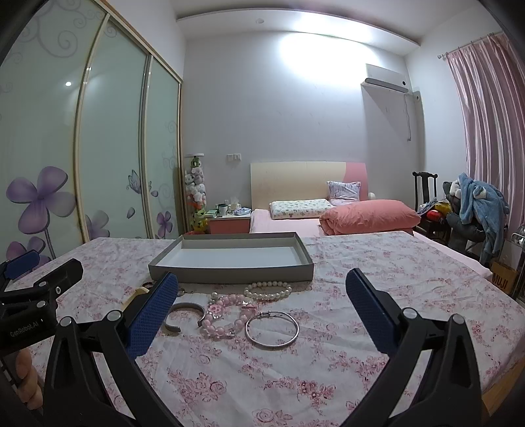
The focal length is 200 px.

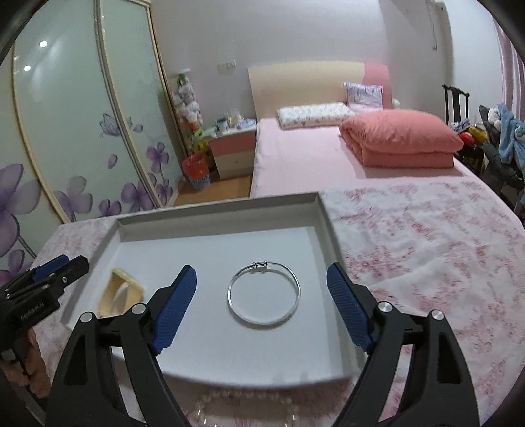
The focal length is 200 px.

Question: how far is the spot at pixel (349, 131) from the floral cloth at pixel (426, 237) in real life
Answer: The floral cloth at pixel (426, 237) and the spot at pixel (349, 131) are 113.5 cm apart.

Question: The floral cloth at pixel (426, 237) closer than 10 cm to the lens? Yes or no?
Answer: No.

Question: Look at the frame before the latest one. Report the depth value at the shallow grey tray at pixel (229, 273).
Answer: The shallow grey tray at pixel (229, 273) is at a depth of 35.1 cm.

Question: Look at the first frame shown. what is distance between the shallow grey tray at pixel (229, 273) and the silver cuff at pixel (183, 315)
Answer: The estimated distance from the silver cuff at pixel (183, 315) to the shallow grey tray at pixel (229, 273) is 11.6 cm.

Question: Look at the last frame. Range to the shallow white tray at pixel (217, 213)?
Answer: The range from the camera to the shallow white tray at pixel (217, 213) is 26.9 cm.

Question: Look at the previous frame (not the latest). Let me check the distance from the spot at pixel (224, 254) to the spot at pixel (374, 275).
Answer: A straight line from the spot at pixel (224, 254) to the spot at pixel (374, 275) would be 35.4 cm long.

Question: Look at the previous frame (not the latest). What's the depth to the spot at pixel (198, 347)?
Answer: Looking through the camera, the spot at pixel (198, 347) is about 20.2 cm away.

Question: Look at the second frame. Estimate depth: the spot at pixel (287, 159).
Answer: The camera is separated from the spot at pixel (287, 159) by 111.9 cm.

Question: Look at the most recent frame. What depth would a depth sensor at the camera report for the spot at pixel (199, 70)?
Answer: The camera is separated from the spot at pixel (199, 70) by 160.5 cm.

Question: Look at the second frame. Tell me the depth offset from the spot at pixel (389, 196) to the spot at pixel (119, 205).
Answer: From the viewpoint, the spot at pixel (119, 205) is farther than the spot at pixel (389, 196) by approximately 86.8 cm.

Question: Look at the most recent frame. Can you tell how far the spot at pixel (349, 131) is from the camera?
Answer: The photo places the spot at pixel (349, 131) at a depth of 112.5 cm.

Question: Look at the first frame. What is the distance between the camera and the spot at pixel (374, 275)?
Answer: The camera is separated from the spot at pixel (374, 275) by 34.8 cm.

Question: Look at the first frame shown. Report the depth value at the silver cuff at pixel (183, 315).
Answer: The silver cuff at pixel (183, 315) has a depth from the camera of 26.3 cm.

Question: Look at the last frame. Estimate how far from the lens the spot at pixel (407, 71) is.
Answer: The camera is separated from the spot at pixel (407, 71) by 139.6 cm.

